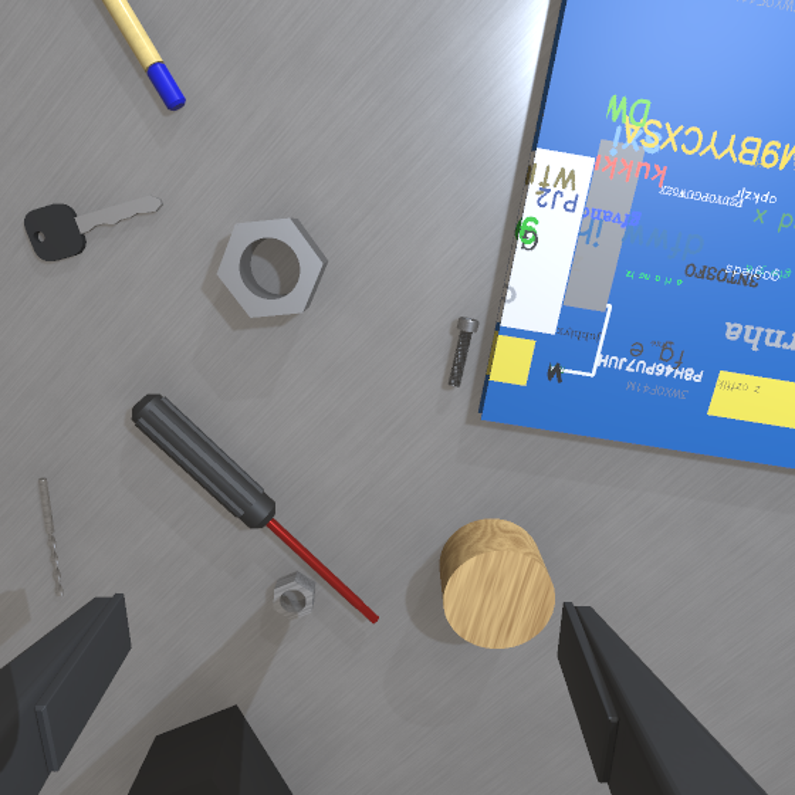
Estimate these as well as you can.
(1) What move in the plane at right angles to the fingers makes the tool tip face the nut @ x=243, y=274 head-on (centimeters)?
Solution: The move is 5 centimeters left and 5 centimeters up.
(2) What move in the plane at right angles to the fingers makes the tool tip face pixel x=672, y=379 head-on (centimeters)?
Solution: The move is 11 centimeters right and 1 centimeter up.
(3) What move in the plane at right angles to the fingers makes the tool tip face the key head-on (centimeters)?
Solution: The move is 11 centimeters left and 7 centimeters up.
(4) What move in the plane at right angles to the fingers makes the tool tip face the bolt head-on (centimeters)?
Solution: The move is 3 centimeters right and 2 centimeters up.
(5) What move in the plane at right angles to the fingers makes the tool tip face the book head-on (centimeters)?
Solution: The move is 10 centimeters right and 6 centimeters up.
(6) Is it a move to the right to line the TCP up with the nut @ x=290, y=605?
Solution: no
